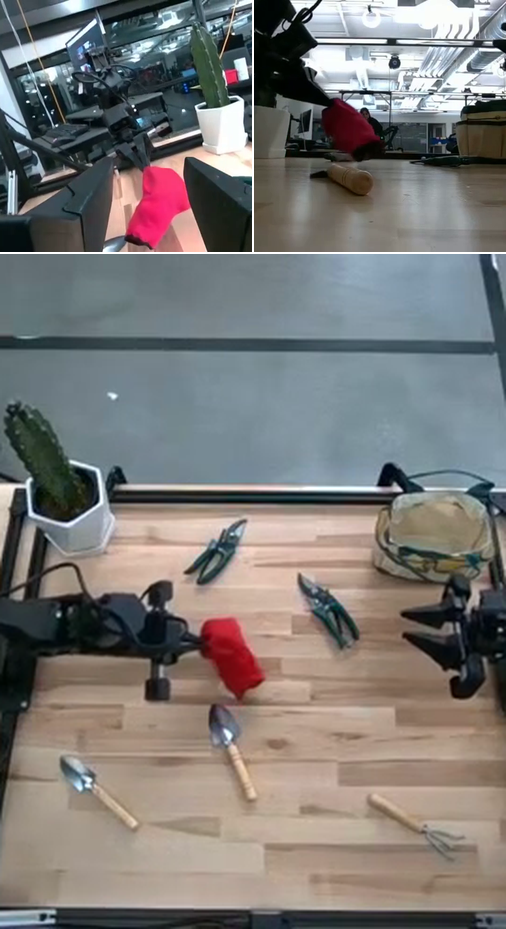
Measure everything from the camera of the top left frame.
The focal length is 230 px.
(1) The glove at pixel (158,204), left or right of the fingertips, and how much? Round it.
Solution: 3 cm to the right
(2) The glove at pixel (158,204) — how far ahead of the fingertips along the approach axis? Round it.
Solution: 20 cm
